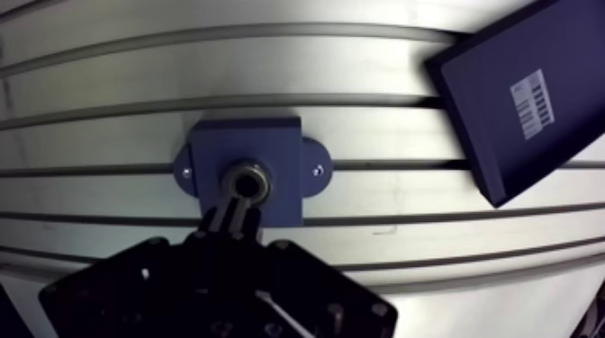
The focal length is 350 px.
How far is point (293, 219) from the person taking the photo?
0.25 metres

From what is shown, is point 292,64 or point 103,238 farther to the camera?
point 103,238

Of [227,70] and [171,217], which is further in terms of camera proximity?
[171,217]

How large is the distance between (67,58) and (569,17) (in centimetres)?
41.7

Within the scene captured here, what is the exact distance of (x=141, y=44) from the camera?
223 millimetres

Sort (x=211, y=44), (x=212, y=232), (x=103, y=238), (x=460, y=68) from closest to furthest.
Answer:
(x=212, y=232) → (x=460, y=68) → (x=211, y=44) → (x=103, y=238)

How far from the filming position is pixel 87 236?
0.29 metres

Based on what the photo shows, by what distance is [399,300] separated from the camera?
310 millimetres

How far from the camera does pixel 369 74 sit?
0.753ft

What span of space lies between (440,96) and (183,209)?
221 mm

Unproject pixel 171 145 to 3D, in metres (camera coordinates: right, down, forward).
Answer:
(-0.097, -0.025, 0.251)

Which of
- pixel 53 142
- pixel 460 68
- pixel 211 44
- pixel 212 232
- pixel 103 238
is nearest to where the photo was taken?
pixel 212 232

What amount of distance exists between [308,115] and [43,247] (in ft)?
1.03

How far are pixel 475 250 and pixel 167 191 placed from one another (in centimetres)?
28.5

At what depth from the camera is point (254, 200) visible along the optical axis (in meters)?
0.23

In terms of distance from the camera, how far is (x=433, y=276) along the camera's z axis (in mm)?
309

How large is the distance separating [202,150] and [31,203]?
0.708 ft

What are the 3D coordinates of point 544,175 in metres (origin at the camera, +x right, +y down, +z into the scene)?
(0.201, -0.002, 0.230)

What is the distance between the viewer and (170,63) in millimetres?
224

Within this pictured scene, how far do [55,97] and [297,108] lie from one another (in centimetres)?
20.3

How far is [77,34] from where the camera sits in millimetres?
209

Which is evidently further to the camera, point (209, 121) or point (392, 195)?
point (392, 195)

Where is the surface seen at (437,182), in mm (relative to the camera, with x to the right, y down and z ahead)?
(112, 4, 265)
